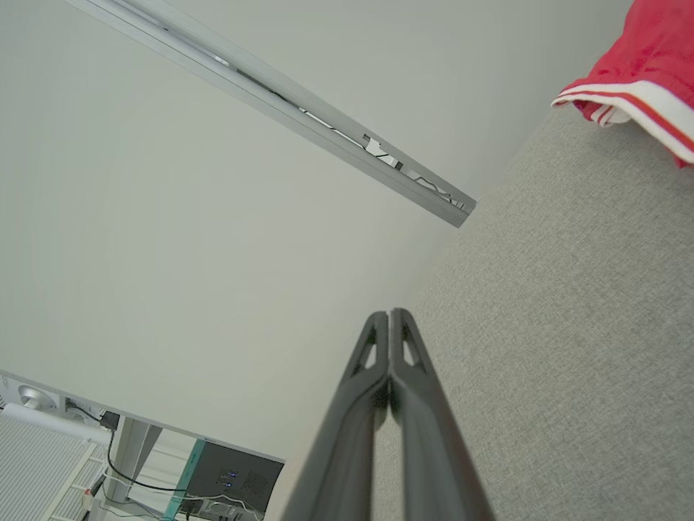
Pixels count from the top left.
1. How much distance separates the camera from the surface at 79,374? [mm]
Around 1054 mm.
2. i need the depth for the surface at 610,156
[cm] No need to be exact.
Roughly 24 cm.
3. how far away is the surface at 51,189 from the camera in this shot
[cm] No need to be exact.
It's 79 cm away.
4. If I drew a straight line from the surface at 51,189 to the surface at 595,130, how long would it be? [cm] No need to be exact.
Close to 96 cm.
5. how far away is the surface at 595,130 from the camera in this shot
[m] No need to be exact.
0.27 m, roughly.
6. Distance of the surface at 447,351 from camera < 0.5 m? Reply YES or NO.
YES
